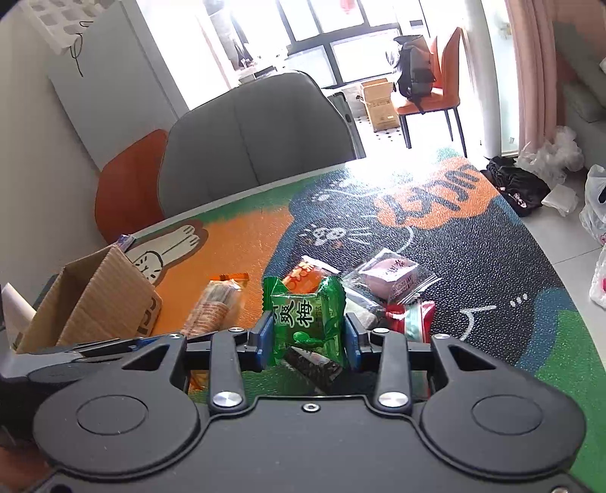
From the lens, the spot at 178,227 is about 19 inches away.
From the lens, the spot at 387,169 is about 15 inches away.
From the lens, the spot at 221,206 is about 19 inches away.
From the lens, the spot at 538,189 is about 45 inches away.
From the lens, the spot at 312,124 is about 21 inches away.
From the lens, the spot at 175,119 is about 32 inches away.
